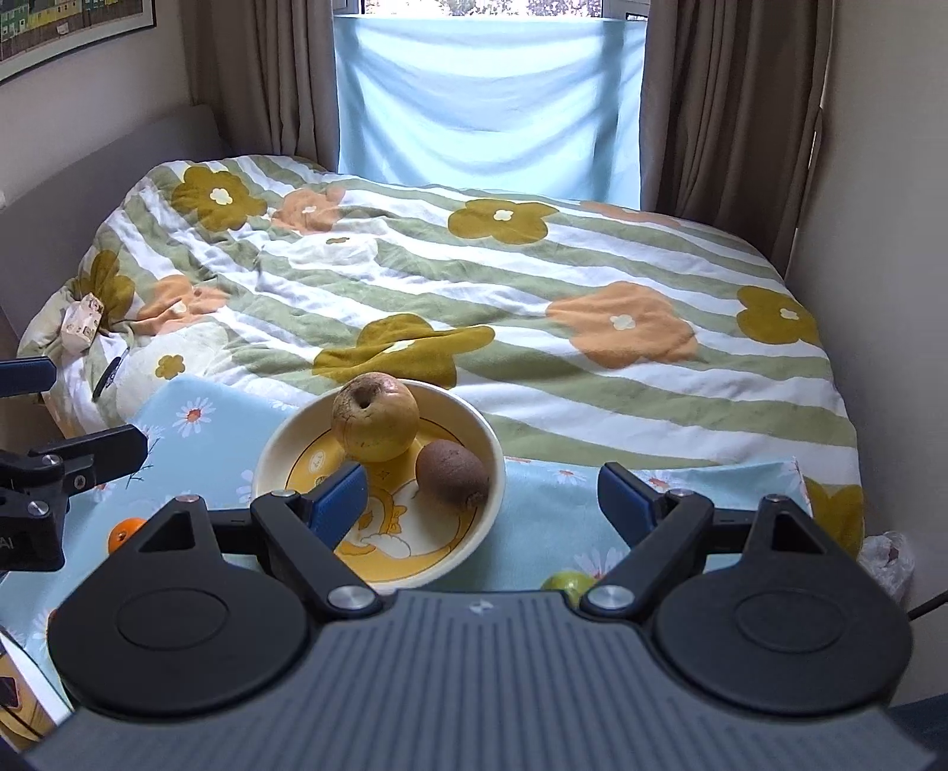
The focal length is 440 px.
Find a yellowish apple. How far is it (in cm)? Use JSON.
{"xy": [377, 419], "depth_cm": 32.1}
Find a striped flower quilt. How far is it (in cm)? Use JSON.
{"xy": [534, 285], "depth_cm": 88.9}
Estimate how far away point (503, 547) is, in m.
0.310
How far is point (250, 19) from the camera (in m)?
1.025
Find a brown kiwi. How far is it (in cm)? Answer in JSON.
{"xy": [452, 475], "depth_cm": 31.3}
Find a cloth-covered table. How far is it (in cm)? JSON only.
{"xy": [196, 439], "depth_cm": 37.9}
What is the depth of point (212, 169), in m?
1.122
